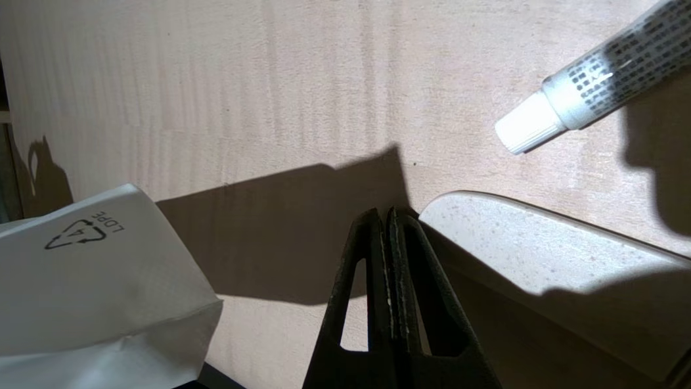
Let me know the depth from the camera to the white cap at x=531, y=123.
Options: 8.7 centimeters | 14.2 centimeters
8.7 centimeters
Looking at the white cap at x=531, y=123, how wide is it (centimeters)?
1.2 centimeters
